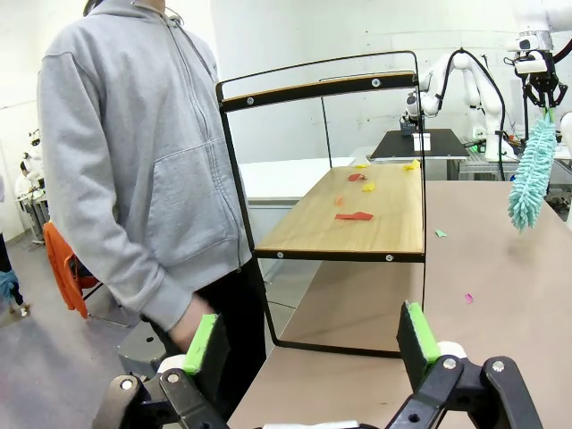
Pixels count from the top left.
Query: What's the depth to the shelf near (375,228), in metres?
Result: 0.389 m
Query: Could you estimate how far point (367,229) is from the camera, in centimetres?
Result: 38.9 cm
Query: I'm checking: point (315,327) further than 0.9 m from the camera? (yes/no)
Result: no
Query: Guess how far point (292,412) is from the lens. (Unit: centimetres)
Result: 33.3 cm
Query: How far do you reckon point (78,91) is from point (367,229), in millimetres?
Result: 453 mm
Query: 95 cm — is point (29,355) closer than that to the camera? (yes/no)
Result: no
